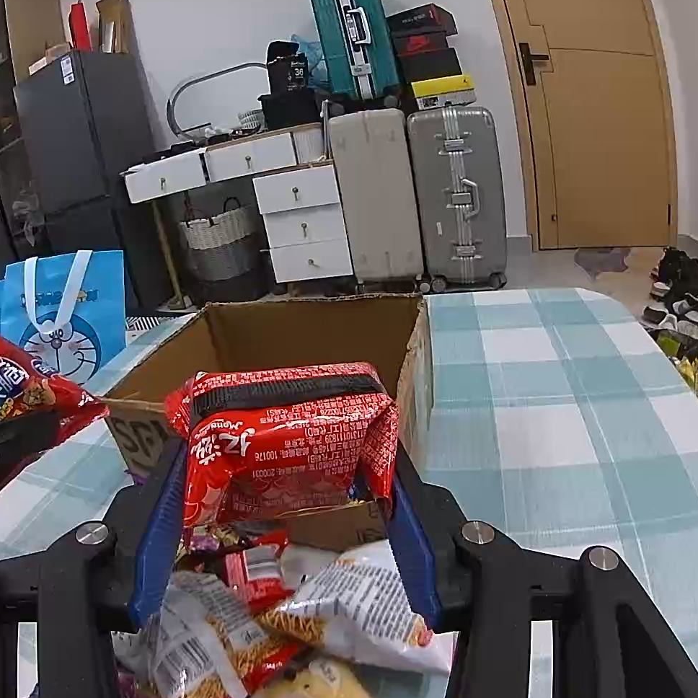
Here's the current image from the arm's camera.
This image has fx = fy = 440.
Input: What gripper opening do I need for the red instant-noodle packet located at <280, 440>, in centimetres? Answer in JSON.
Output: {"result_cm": 5.1}
